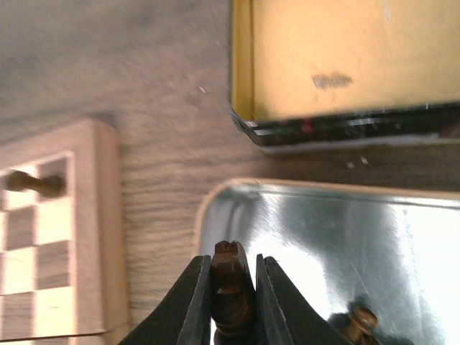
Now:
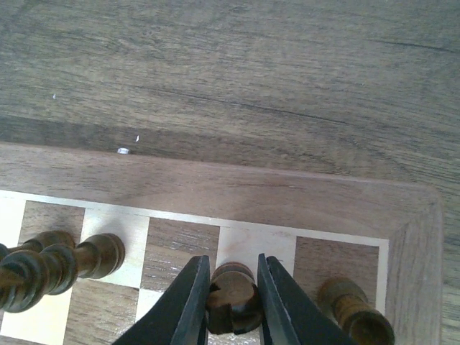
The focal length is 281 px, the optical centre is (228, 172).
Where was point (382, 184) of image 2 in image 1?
[68, 125]
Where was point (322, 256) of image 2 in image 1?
[47, 169]
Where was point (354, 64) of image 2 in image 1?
[84, 72]
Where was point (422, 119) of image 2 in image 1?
[116, 88]
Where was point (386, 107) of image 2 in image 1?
[100, 88]
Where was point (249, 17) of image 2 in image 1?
[37, 68]
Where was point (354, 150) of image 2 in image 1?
[88, 117]
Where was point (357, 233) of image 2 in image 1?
[60, 152]
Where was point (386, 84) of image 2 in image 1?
[99, 77]
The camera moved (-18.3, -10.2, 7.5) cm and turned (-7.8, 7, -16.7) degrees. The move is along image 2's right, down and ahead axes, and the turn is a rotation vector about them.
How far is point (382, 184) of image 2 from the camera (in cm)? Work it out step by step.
Match in image 1: (68, 125)
Lens distortion: small
Corrected for the turn = (68, 125) rotated by (7.8, -7, 16.7) degrees = (40, 23)
Shift in x = 40 - 382 = -342 px
Pixels from centre = 40 - 228 = -188 px
Depth = (focal length * move right - pixels from centre * move ahead) / shift = (281 * (-18.3) - (-188) * 7.5) / (-342) = (-5142.3 - (-1410)) / (-342) = -3732.3 / (-342) = 10.9 cm
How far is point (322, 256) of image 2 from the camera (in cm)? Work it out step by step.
Match in image 1: (47, 169)
Lens distortion: small
Corrected for the turn = (47, 169) rotated by (7.8, -7, 16.7) degrees = (5, 65)
Shift in x = 5 - 322 = -317 px
Pixels from centre = 5 - 228 = -223 px
Depth = (focal length * move right - pixels from centre * move ahead) / shift = (281 * (-18.3) - (-223) * 7.5) / (-317) = (-5142.3 - (-1672.5)) / (-317) = -3469.8 / (-317) = 10.9 cm
